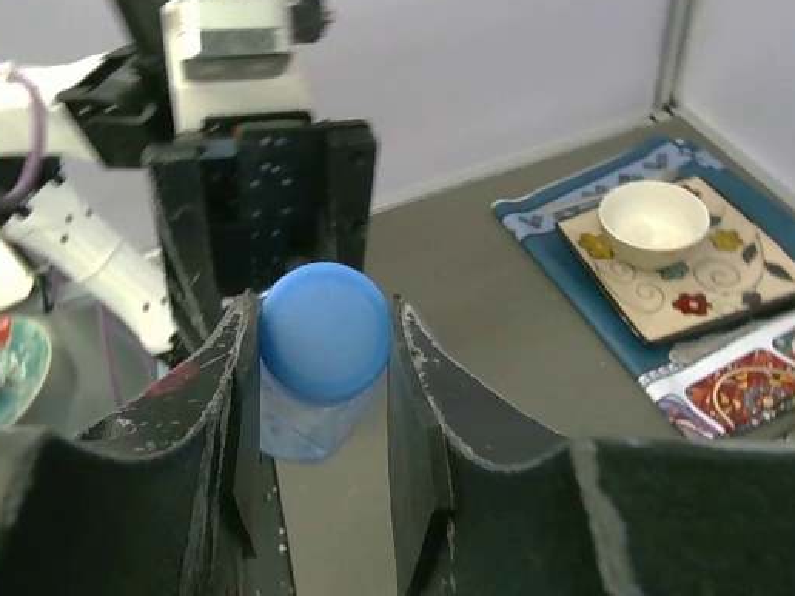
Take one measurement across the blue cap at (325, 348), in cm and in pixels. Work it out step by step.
Actual size ~ 3.1 cm
Edges: (325, 262), (325, 404)
Apparent size = 404 - 262 = 142 px
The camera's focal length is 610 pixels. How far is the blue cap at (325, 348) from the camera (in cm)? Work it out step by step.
Distance = focal length * actual size / apparent size = 610 * 3.1 / 142 = 13.3 cm
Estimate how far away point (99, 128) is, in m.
0.364
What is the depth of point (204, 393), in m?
0.088
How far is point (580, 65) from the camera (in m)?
0.908
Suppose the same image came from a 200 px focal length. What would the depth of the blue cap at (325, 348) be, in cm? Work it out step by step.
Distance = focal length * actual size / apparent size = 200 * 3.1 / 142 = 4.4 cm
